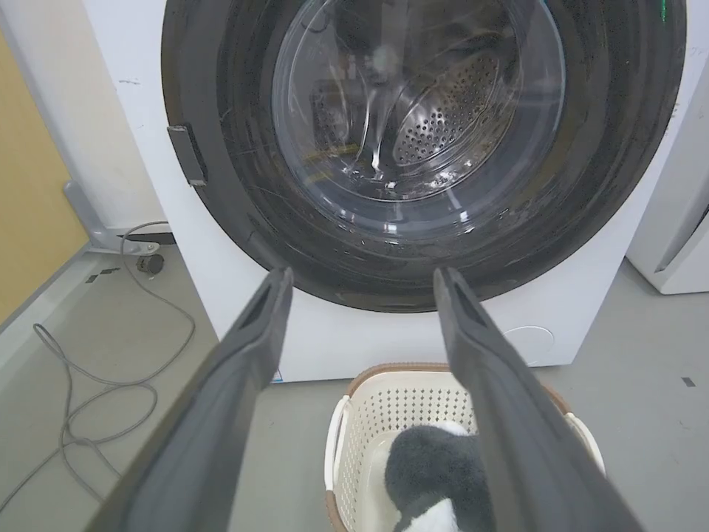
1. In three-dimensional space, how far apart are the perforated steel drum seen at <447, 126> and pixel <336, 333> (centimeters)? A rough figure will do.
34 centimeters
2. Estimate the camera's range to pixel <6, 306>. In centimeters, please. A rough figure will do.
79 centimeters
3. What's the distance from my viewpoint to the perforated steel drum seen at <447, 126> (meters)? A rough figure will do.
0.43 meters
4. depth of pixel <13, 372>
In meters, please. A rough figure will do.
0.77 meters
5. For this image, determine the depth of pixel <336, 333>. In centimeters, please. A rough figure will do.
57 centimeters
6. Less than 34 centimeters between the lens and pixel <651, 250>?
nope
